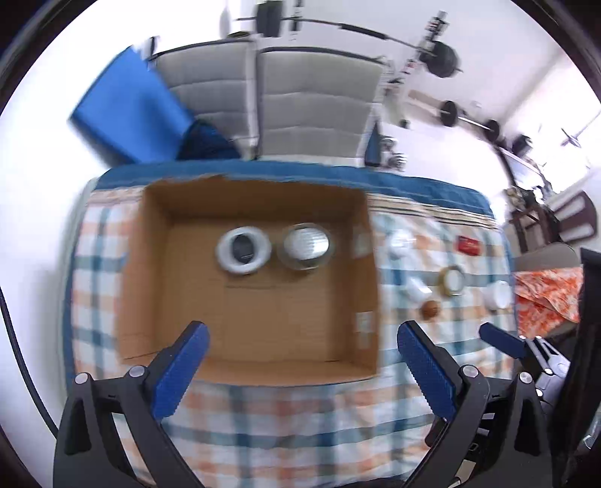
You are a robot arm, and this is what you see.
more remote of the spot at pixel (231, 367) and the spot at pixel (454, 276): The spot at pixel (454, 276).
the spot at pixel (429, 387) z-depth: 68 mm.
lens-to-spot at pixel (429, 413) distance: 314 mm.
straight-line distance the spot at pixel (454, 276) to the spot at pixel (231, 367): 453 mm.
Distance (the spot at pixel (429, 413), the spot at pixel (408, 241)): 348 mm.
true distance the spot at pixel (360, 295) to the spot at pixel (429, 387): 227 mm.
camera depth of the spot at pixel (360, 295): 293 mm.
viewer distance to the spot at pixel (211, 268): 333 mm.
